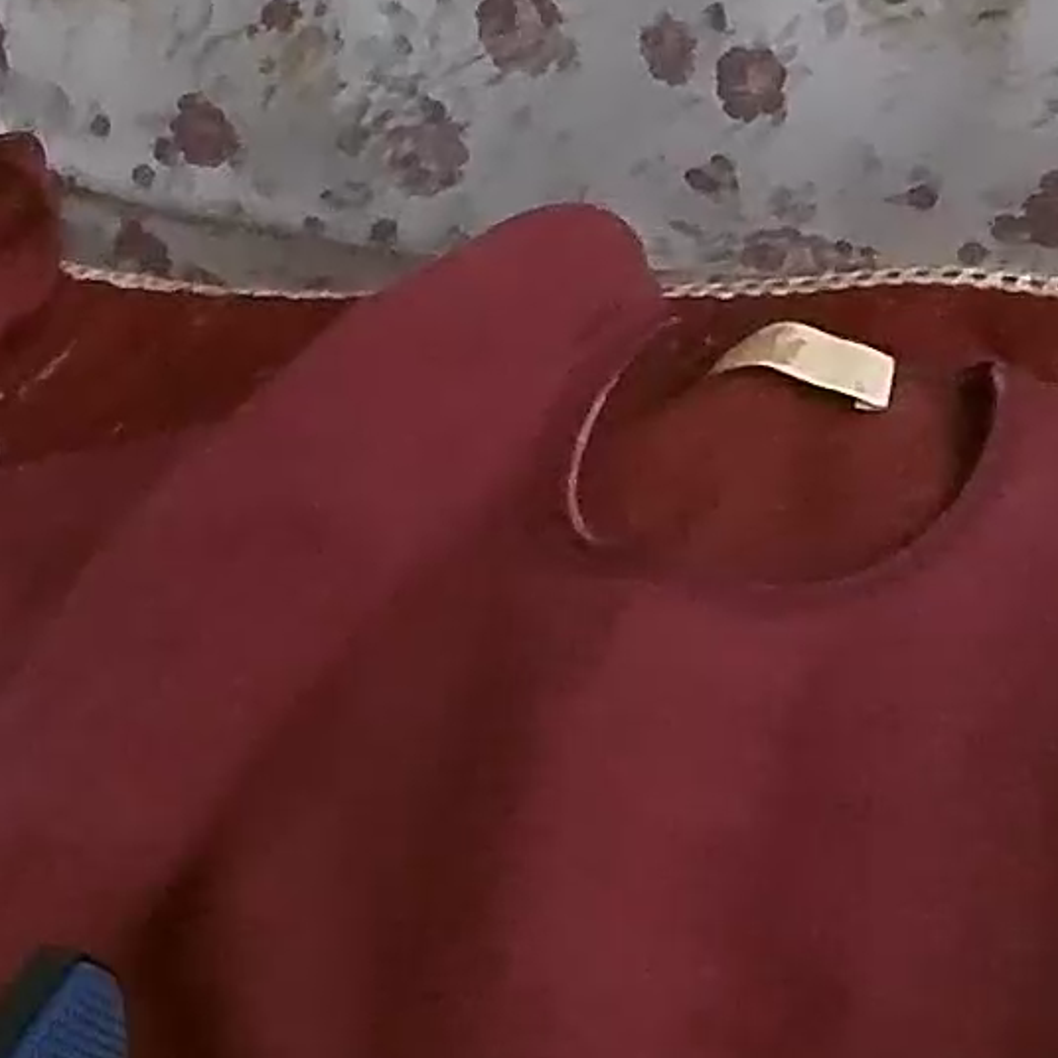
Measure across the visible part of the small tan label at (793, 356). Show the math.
Actual size ≈ 3.8 cm
Edges: (739, 343), (894, 381)
Size in the image = √((894 - 739)² + (381 - 343)²) = 160 px
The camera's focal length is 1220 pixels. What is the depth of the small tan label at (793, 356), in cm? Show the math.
Distance = focal length × actual size / size in the image = 1220 × 3.8 / 160 = 29.0 cm
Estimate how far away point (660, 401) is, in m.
0.280
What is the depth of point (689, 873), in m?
0.180
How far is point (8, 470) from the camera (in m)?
0.288
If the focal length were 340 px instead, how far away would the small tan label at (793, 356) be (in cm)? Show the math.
Distance = focal length × actual size / size in the image = 340 × 3.8 / 160 = 8.1 cm
